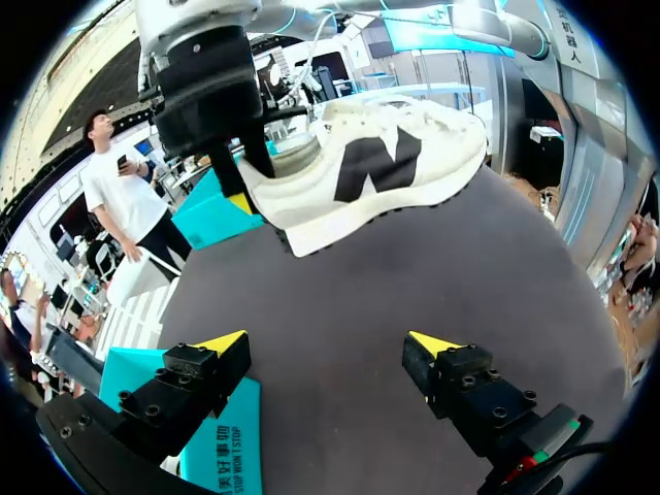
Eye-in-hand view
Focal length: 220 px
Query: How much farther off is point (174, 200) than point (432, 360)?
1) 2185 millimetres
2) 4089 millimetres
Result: 2)
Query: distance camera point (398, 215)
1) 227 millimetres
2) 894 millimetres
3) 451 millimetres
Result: 3)
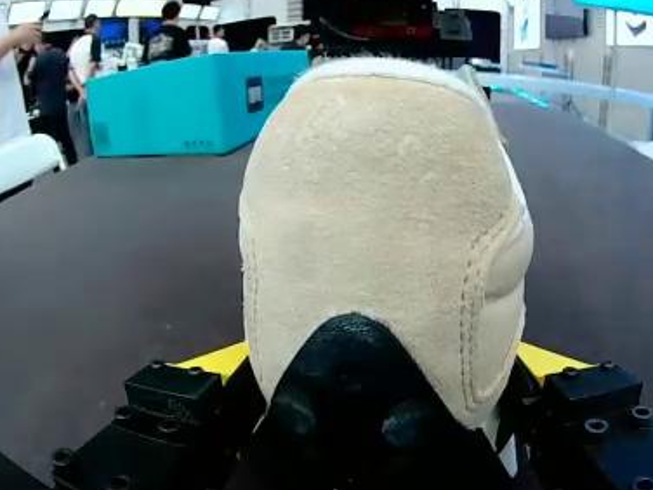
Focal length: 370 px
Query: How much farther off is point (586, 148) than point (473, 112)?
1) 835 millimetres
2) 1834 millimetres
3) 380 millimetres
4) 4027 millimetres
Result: 3)
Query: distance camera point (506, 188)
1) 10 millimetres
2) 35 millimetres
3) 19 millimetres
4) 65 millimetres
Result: 4)
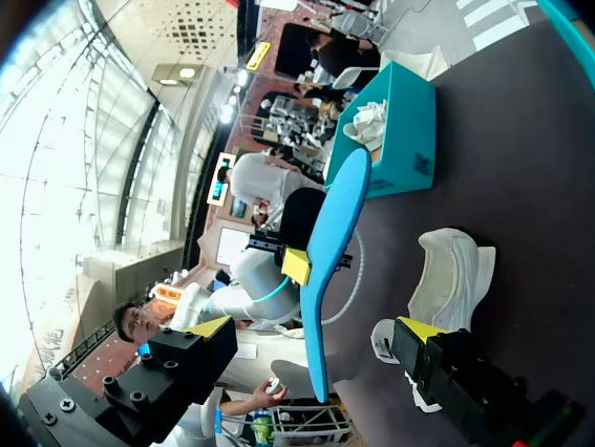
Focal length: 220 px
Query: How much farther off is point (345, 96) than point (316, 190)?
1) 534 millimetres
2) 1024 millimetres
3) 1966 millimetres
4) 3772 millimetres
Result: 4)
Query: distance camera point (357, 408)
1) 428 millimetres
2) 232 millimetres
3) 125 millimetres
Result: 1)
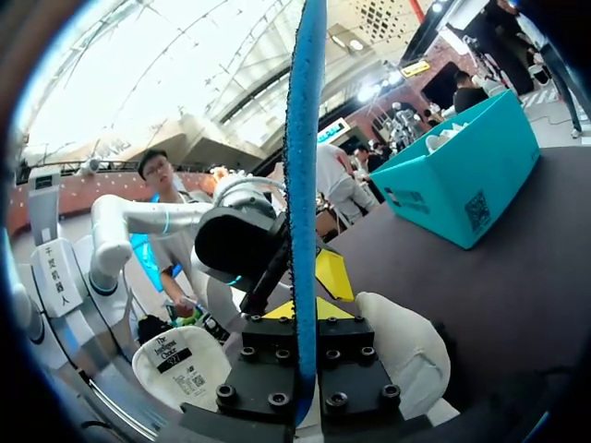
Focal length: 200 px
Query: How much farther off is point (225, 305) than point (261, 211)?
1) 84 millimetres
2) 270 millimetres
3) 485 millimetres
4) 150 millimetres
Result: 3)
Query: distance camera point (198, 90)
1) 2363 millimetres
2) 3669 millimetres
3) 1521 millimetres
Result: 2)
